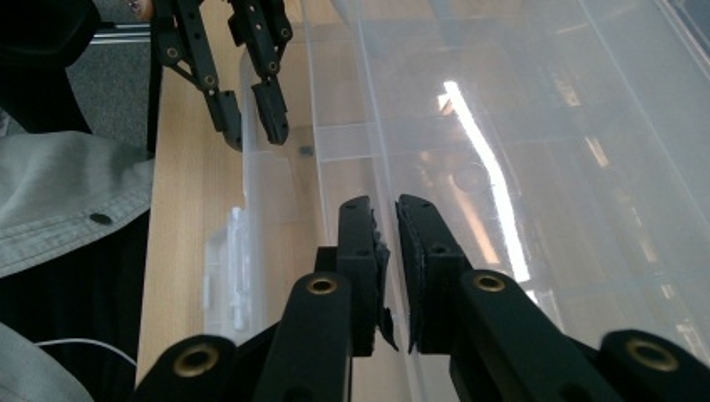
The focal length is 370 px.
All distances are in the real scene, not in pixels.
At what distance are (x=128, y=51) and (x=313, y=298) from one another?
4.546 ft

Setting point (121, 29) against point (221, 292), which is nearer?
point (221, 292)

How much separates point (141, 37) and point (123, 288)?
115.9 centimetres

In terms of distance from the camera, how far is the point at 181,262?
0.887ft

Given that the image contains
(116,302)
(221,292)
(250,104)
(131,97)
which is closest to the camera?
(221,292)

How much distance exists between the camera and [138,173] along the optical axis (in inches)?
13.98

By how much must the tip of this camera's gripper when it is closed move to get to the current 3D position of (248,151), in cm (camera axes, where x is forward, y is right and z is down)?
(9.1, -6.8, -3.4)

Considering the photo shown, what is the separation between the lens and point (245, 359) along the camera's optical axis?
0.198ft

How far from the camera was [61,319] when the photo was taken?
0.24 metres

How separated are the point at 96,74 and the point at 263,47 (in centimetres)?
120.2

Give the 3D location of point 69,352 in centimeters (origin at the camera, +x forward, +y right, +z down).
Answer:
(23.6, -18.6, 9.9)

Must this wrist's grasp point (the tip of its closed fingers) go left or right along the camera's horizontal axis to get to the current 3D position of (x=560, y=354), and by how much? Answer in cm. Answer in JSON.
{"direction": "right", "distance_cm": 2.1}

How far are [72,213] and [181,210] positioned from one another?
0.08 metres

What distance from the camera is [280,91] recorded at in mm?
229

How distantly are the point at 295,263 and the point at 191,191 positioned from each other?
0.11 m

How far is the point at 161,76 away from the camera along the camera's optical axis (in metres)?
0.35

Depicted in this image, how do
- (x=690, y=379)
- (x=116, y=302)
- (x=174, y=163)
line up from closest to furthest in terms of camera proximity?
1. (x=690, y=379)
2. (x=116, y=302)
3. (x=174, y=163)

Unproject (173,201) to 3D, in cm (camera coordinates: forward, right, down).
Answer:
(29.2, -14.6, 0.1)

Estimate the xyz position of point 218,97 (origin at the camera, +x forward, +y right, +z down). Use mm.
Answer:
(214, -80, -61)

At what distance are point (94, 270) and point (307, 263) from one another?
0.516ft

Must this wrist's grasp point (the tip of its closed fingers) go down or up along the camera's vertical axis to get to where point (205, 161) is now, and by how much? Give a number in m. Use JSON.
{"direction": "up", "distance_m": 0.040}

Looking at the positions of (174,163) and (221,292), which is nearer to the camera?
(221,292)

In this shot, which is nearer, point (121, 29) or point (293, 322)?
point (293, 322)

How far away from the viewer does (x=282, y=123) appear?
23.4 cm

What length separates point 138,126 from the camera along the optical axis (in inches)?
40.73

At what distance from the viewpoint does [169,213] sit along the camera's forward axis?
0.29 m

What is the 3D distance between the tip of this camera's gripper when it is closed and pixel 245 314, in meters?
0.09
